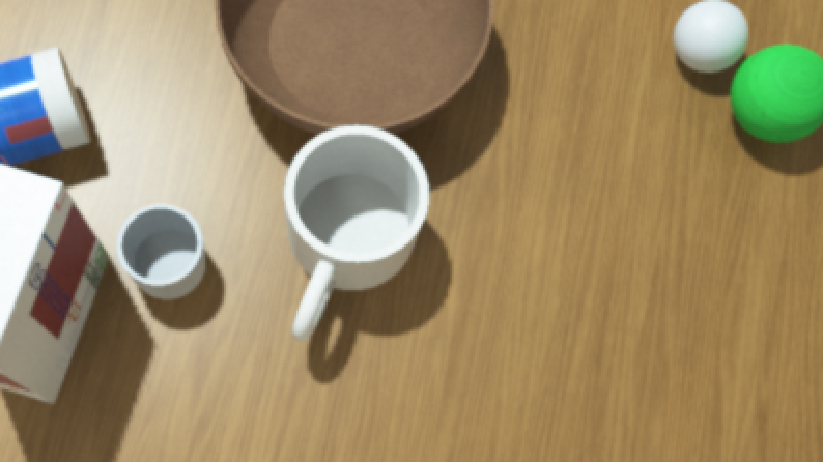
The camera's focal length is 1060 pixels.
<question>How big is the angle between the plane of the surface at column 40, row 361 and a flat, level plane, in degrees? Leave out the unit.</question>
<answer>90</answer>
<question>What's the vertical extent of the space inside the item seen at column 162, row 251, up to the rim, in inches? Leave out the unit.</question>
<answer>1.4</answer>
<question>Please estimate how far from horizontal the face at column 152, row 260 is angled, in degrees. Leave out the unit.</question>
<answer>0</answer>
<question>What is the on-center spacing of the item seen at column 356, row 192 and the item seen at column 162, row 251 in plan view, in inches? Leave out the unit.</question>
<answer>4.3</answer>
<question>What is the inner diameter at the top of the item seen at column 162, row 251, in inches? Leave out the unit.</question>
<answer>1.6</answer>
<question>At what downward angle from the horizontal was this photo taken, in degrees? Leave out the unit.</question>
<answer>72</answer>
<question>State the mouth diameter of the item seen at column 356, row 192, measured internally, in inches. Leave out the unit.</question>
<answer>2.6</answer>
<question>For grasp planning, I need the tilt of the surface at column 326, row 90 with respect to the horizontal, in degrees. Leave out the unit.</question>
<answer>0</answer>
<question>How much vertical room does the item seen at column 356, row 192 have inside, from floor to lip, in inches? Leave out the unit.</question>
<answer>2.4</answer>
